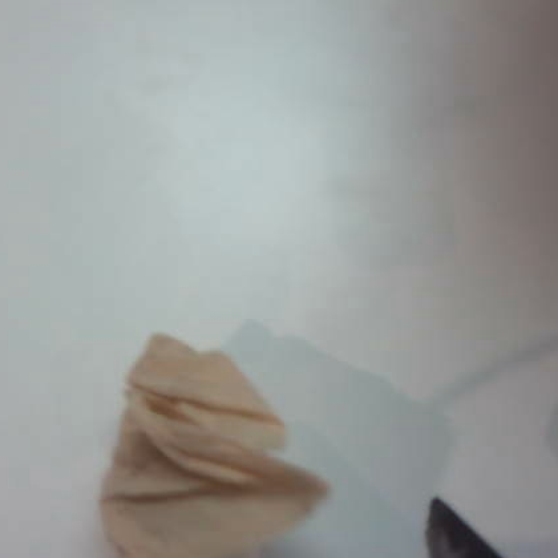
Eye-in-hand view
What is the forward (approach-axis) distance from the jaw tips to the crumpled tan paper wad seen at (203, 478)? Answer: about 3.0 cm
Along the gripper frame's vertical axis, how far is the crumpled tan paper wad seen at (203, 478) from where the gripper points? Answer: down: 2.0 cm
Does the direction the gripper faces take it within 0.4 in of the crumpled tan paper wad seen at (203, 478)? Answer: no
